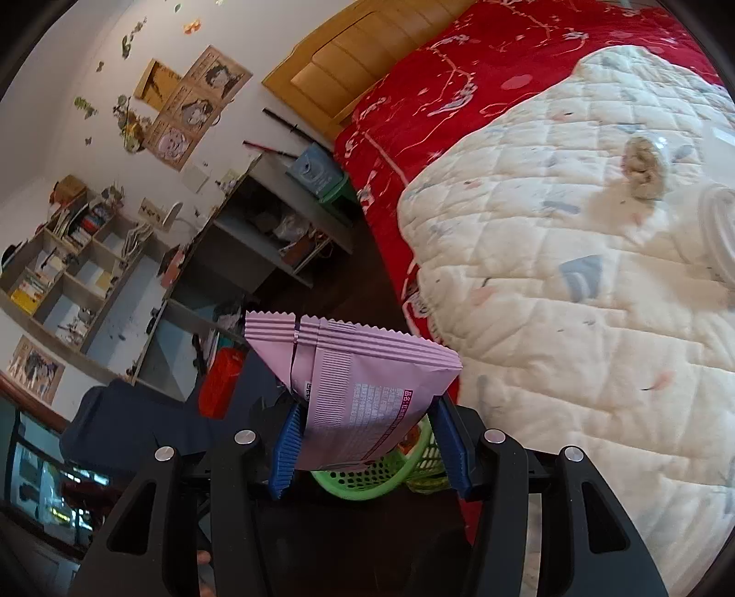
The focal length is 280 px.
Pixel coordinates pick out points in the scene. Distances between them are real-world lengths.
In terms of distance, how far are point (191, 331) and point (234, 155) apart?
1300 millimetres

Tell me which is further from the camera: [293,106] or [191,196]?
[191,196]

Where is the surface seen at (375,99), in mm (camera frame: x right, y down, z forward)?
(42, -1035, 1093)

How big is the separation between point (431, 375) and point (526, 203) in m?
0.26

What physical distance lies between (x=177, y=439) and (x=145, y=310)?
159.8 centimetres

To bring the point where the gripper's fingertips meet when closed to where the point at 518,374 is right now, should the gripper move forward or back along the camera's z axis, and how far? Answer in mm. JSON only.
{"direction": "forward", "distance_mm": 62}

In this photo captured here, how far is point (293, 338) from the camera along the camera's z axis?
91mm

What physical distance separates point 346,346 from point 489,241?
239mm

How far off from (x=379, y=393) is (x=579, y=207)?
0.27m

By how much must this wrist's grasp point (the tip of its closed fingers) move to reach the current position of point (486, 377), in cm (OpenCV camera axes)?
(9.9, 1.8, 8.9)

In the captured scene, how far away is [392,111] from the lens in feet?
2.80

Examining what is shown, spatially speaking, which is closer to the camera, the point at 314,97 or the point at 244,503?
the point at 244,503

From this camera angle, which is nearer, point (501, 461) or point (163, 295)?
point (501, 461)

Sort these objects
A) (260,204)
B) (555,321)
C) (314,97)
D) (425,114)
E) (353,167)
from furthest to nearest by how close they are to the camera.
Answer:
(260,204)
(314,97)
(353,167)
(425,114)
(555,321)

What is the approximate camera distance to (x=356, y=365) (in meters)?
0.10

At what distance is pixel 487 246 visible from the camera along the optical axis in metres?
0.27

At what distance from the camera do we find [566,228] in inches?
8.23

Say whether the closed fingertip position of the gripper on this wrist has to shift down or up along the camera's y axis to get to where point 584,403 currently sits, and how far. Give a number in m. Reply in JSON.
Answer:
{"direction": "down", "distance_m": 0.025}

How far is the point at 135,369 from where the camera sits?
1.27m

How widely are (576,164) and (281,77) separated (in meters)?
1.63

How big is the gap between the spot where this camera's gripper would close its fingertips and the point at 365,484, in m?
0.36

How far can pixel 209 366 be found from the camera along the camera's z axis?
5.265 ft

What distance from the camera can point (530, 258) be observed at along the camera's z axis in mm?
223

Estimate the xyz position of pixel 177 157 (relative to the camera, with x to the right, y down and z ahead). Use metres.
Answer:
(-1.288, -1.058, 1.389)

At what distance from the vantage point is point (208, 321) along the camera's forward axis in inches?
71.49

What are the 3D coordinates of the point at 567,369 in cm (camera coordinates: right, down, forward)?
(14.2, 4.0, 16.1)

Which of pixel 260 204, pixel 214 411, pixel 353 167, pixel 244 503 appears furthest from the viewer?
pixel 260 204
